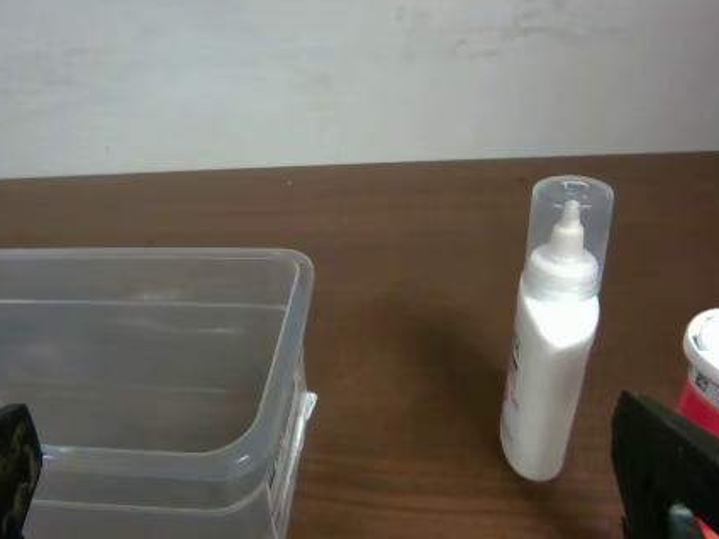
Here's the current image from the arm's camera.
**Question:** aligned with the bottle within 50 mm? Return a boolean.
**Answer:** False

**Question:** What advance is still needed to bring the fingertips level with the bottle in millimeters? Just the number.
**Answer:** 116

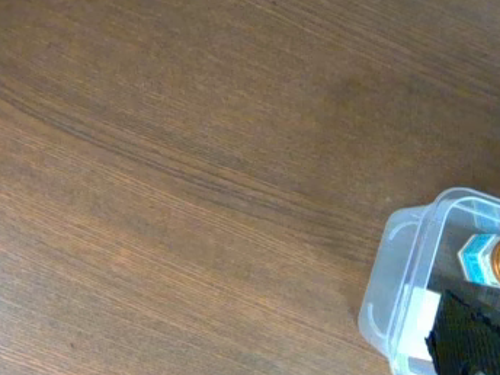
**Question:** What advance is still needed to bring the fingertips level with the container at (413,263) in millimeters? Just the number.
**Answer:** 168

